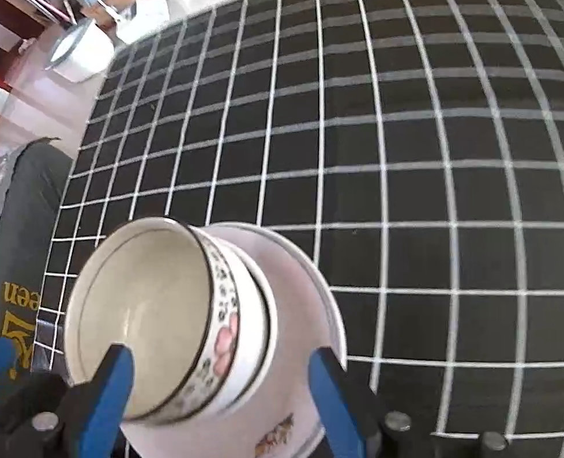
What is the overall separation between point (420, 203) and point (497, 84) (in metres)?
0.143

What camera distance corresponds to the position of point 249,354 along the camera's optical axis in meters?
0.156

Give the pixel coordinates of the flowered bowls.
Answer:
[173, 325]

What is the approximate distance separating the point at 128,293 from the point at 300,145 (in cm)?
19.3

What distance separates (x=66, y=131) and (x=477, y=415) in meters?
1.748

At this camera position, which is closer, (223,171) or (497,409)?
(497,409)

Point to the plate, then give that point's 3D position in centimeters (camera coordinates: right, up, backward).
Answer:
(277, 411), at (0.0, -11.3, -19.9)

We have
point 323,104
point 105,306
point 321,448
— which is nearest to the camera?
point 105,306

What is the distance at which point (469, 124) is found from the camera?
25.0 centimetres

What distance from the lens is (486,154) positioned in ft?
0.781

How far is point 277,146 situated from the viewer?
1.022 feet

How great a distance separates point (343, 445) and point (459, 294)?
6.77 inches

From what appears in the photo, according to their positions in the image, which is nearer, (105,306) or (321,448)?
(105,306)

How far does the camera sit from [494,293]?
8.12 inches

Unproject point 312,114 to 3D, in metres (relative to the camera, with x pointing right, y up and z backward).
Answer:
(0.030, 0.104, -0.309)

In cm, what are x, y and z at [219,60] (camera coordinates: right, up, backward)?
(-6.8, 20.6, -38.7)

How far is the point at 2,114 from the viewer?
2051mm

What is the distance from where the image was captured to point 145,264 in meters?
0.181

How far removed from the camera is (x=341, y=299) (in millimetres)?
245
